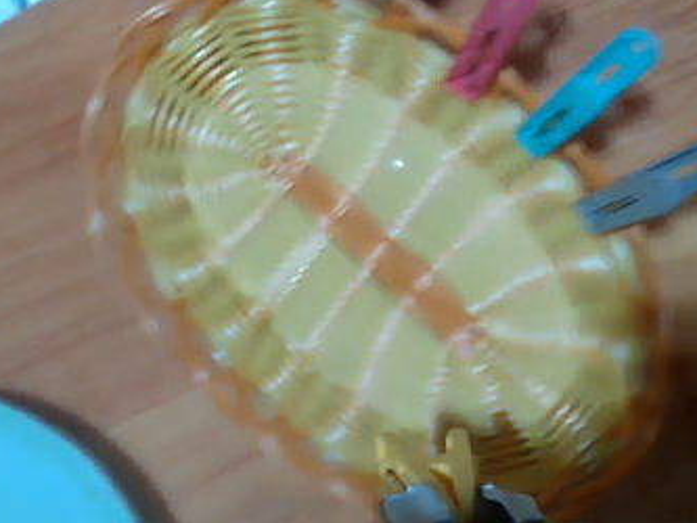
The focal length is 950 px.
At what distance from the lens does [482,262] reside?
337 millimetres

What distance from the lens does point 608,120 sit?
0.342m

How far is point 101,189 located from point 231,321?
66mm

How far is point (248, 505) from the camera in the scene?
363 mm

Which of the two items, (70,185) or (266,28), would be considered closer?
(266,28)

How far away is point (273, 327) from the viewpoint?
346mm

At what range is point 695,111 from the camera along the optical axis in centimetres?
33.7

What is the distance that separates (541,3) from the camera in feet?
1.130

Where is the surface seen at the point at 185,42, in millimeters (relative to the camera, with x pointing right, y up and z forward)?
(-58, 77, 336)

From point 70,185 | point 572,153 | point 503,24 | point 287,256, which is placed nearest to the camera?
point 503,24

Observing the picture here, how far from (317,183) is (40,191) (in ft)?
0.375

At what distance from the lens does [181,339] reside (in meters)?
0.327

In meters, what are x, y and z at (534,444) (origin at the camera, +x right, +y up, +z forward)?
(0.064, -0.064, 0.331)

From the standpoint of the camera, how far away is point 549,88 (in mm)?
345

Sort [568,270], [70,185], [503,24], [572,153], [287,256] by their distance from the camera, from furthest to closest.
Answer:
[70,185] > [287,256] > [568,270] > [572,153] > [503,24]

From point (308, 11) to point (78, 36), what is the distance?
0.325 feet

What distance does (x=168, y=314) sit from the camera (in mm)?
330

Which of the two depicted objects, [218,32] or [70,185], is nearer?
[218,32]

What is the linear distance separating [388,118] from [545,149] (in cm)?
6.1

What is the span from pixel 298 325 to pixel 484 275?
0.069 meters

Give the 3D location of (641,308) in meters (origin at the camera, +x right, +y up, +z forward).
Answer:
(0.093, -0.015, 0.308)

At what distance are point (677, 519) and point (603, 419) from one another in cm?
5.5

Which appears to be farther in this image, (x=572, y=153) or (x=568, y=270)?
(x=568, y=270)
